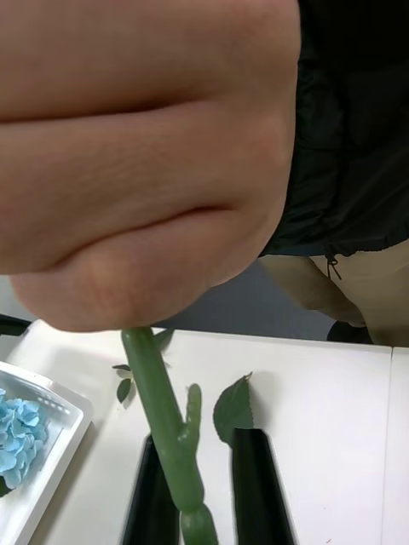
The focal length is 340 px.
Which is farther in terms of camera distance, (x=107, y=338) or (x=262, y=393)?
(x=107, y=338)

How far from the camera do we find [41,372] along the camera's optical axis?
773 millimetres

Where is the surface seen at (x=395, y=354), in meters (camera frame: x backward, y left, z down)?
(-0.414, -0.244, 0.101)

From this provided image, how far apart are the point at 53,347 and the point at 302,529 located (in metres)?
0.659

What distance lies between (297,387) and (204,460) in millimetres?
163

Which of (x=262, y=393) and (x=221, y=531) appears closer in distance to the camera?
(x=221, y=531)

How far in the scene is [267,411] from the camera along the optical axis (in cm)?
45.3

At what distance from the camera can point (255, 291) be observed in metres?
1.604

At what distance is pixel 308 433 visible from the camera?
1.344 ft

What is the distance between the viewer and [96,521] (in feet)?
1.567

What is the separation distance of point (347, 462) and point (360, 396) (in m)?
0.077

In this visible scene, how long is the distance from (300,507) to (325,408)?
0.371 feet

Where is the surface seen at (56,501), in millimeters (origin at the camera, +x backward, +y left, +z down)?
(-533, 231, 367)

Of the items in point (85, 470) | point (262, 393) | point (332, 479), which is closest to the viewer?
point (332, 479)

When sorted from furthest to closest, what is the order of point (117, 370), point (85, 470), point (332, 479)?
point (117, 370) > point (85, 470) > point (332, 479)

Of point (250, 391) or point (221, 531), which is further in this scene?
point (250, 391)

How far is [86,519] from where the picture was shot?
488 millimetres

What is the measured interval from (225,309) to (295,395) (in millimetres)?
1198

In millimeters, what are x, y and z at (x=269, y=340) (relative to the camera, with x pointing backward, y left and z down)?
(-518, -107, 103)

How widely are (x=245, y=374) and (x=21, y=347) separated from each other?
2.198 ft

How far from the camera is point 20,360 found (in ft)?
2.797

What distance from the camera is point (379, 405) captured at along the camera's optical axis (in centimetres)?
38.8

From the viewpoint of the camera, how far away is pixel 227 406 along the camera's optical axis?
46.7cm
